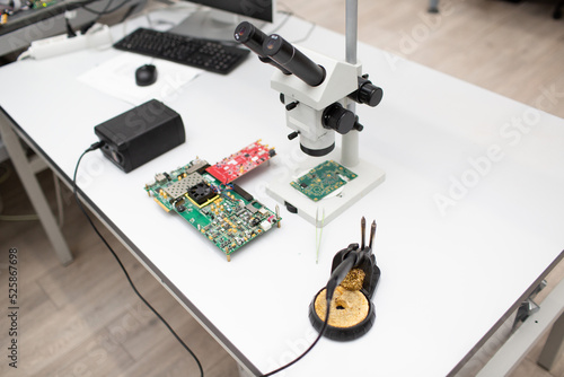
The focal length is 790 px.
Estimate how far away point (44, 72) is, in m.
2.221
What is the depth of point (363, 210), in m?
1.693
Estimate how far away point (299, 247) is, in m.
1.627
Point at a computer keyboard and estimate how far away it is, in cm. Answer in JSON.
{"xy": [184, 50], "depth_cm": 224.2}
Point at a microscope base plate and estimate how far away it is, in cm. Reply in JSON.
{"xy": [331, 201], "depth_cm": 168.7}
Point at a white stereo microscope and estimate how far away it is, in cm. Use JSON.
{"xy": [318, 125], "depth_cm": 159.9}
